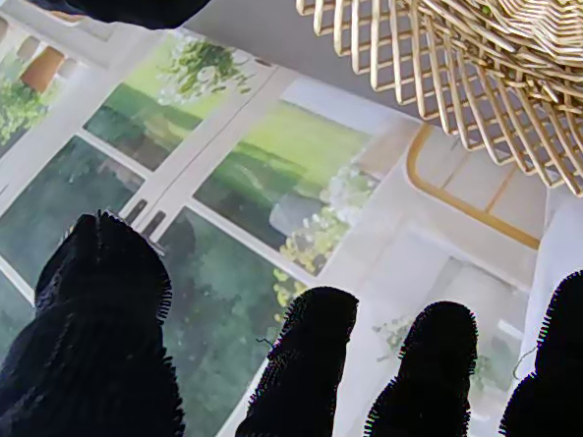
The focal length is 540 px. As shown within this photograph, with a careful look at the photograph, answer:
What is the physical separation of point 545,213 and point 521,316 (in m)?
0.101

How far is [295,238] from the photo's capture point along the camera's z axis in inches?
23.47

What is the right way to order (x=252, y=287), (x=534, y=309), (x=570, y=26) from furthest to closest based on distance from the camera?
(x=252, y=287) > (x=534, y=309) > (x=570, y=26)

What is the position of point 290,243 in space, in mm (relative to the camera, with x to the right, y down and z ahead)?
(1, 27, 597)

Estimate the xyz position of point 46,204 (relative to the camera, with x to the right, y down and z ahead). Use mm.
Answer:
(-329, -19, 783)

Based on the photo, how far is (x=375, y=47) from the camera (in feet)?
0.925

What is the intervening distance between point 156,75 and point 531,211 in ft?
1.820

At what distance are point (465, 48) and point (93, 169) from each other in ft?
1.986

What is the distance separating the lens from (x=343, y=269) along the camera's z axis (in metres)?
0.557

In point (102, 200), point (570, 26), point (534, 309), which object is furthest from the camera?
point (102, 200)

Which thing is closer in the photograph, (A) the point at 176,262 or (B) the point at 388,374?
(B) the point at 388,374

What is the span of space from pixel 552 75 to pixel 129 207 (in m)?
0.569

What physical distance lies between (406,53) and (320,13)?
54mm

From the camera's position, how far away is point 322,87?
2.154ft

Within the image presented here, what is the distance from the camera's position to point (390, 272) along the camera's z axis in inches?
21.04

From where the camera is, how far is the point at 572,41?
24.3 cm

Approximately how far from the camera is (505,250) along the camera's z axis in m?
0.493

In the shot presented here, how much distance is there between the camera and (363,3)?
270mm

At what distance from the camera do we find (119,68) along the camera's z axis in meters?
0.831

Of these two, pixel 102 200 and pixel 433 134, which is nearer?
pixel 433 134

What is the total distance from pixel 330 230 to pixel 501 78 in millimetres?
317

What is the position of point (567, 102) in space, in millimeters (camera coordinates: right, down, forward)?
(145, -61, 263)

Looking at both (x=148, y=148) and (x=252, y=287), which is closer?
(x=252, y=287)
